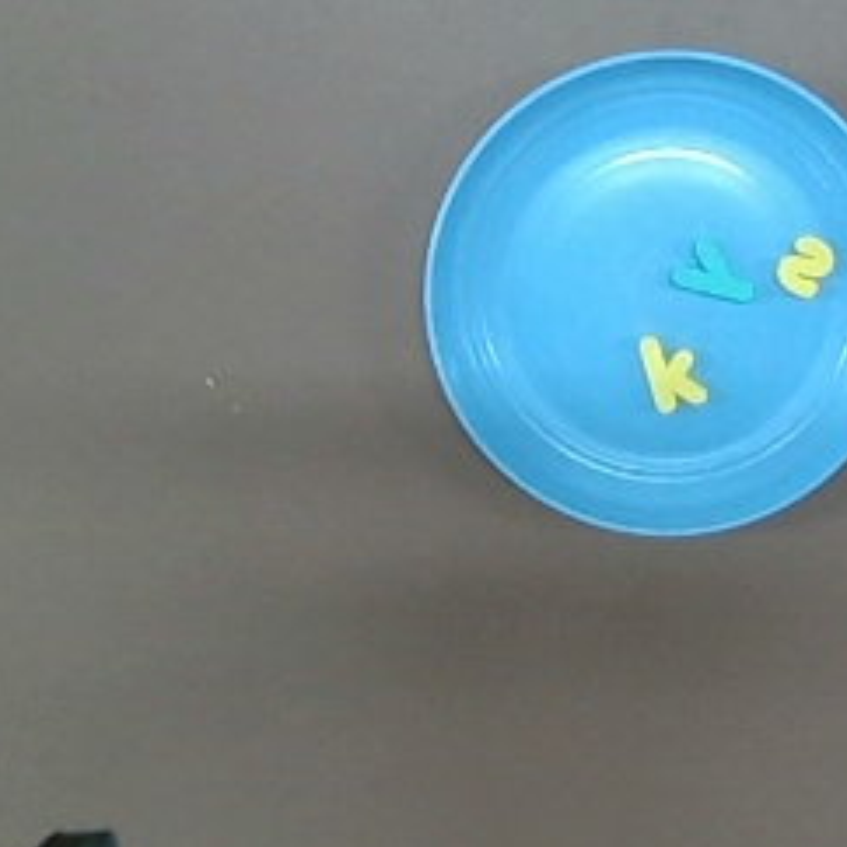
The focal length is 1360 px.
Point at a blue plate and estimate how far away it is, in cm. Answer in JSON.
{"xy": [673, 278], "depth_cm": 56.3}
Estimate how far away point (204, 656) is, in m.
0.595
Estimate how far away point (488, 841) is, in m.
0.608
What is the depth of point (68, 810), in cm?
60.5
